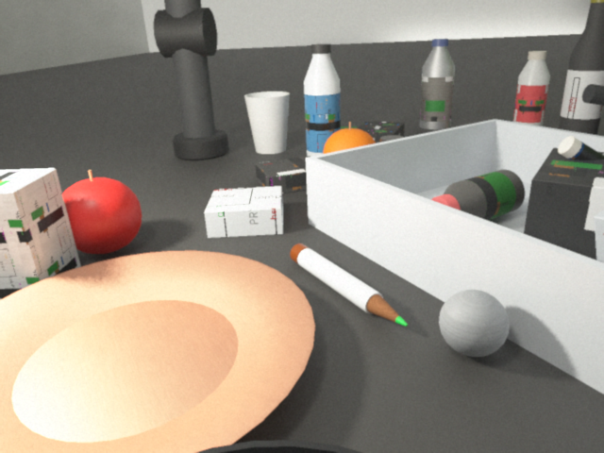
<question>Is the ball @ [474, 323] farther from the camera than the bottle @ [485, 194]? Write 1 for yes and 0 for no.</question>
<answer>0</answer>
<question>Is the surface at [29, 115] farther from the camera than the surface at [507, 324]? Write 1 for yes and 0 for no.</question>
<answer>1</answer>
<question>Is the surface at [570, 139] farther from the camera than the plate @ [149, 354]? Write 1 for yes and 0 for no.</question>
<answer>1</answer>
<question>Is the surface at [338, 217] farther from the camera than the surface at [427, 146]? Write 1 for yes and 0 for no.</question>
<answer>0</answer>
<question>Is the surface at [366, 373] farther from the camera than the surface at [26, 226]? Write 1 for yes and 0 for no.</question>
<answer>0</answer>
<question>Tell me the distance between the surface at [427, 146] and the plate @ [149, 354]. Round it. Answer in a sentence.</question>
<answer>The segment joining the surface at [427, 146] and the plate @ [149, 354] has a length of 41 cm.</answer>
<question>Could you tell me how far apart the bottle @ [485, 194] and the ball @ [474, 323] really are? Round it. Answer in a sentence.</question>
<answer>The distance of the bottle @ [485, 194] from the ball @ [474, 323] is about 22 cm.</answer>
